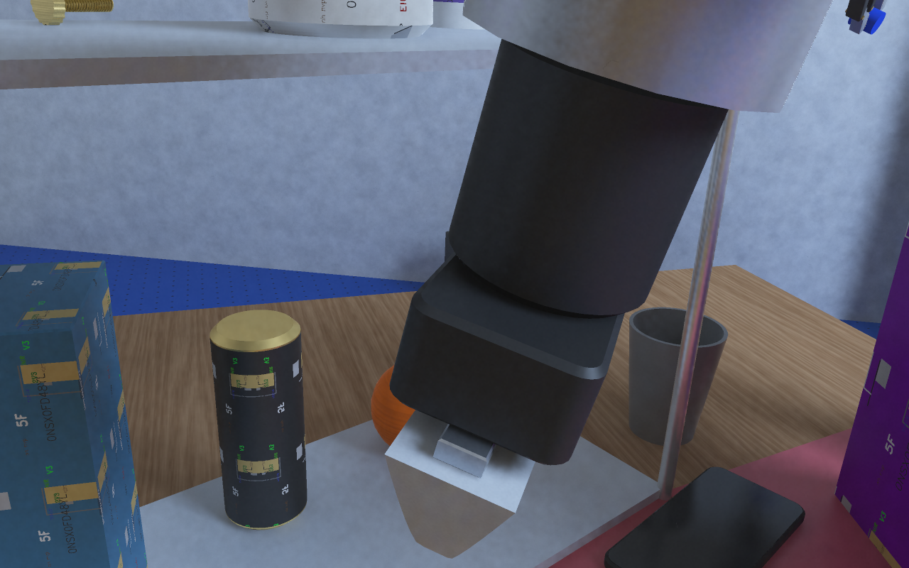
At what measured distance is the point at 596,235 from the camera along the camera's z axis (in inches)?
6.37

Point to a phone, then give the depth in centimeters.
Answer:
[711, 527], 49.8 centimeters

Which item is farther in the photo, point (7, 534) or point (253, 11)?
point (253, 11)

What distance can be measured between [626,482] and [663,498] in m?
0.028

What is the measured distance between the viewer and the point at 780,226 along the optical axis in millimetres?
2698

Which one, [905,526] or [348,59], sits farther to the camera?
[905,526]

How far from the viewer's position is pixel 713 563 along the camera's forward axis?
466mm

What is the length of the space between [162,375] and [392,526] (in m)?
0.303

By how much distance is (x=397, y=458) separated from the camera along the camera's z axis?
0.169m

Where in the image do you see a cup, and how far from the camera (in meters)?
[662,368], 0.571 meters

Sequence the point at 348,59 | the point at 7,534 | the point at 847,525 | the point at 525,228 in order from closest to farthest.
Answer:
the point at 525,228, the point at 348,59, the point at 7,534, the point at 847,525

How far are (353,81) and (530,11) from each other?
8.866ft

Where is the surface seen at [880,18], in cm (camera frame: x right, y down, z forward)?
(45.8, -28.5, 80.4)

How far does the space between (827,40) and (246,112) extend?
2.050 meters

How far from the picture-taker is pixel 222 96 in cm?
281.4

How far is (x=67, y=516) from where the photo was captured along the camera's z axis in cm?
29.6

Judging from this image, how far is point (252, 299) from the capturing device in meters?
2.746

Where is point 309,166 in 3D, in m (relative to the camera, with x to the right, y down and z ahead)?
(-0.554, -0.450, 2.865)

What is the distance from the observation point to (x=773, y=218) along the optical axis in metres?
2.692
